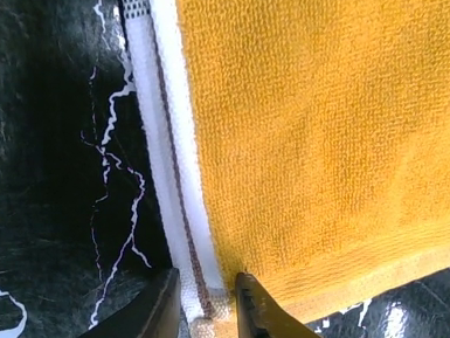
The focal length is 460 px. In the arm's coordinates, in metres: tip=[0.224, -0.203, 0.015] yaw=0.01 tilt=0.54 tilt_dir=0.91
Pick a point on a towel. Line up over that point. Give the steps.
Towel: at (364, 111)
Spot straight below the gripper: (205, 283)
Error right in the image ≈ 0.052 m
Error up in the image ≈ 0.053 m
Image right, in the arm's axes = (cos(yaw), sin(yaw)) = (cos(0.01), sin(0.01)) = (1.000, 0.010)
Image up, in the arm's axes = (-sin(yaw), cos(yaw)) = (-0.010, 1.000)
Move = error right * image right + error up * image up = 0.052 * (1.000, 0.010) + 0.053 * (-0.010, 1.000) = (0.051, 0.054) m
Goal = tip + move = (0.224, -0.203) + (0.051, 0.054) = (0.275, -0.149) m
Distance to move = sqrt(0.051^2 + 0.054^2) = 0.074 m
Already lined up (within 0.02 m)? 0.074 >= 0.02, so no
